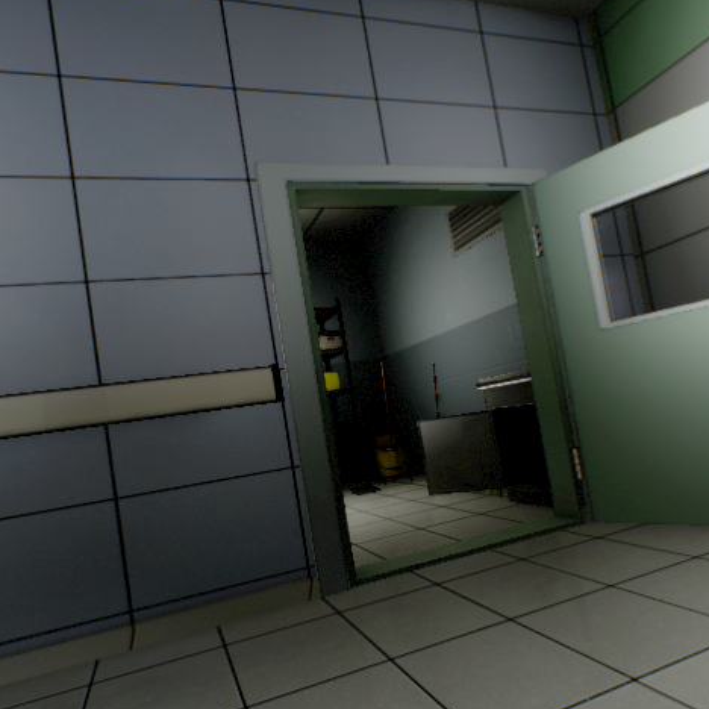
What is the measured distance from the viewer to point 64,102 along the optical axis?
88.3 inches

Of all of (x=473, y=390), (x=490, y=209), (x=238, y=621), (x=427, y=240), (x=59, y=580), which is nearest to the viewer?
(x=59, y=580)

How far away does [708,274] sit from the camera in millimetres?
3082

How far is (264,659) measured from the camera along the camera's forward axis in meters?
1.67

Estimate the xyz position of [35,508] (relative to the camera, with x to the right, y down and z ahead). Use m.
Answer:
(-1.34, 0.65, 1.87)

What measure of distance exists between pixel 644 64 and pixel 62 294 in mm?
3666

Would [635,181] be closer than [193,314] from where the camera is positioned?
No

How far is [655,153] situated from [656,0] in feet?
4.16

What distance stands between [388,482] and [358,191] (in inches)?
155

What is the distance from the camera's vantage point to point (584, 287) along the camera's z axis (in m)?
2.92

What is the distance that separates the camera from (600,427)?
9.31ft

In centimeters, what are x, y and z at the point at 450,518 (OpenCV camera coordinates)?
(69, 122, 351)

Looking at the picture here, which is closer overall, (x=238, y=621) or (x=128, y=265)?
(x=238, y=621)

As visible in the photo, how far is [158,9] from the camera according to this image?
2.51 meters

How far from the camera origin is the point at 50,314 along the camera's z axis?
6.70 feet

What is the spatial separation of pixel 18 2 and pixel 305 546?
2.85 m

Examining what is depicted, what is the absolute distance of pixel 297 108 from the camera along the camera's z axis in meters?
2.71

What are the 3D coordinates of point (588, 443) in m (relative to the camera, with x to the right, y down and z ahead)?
(1.33, 0.53, 2.88)

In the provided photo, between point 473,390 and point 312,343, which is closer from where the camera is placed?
point 312,343

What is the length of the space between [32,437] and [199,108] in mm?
1771

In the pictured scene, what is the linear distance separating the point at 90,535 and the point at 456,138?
9.59 feet

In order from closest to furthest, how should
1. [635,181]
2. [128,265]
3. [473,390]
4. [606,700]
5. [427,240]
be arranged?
[606,700] → [128,265] → [635,181] → [473,390] → [427,240]

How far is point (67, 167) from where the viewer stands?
7.19 feet
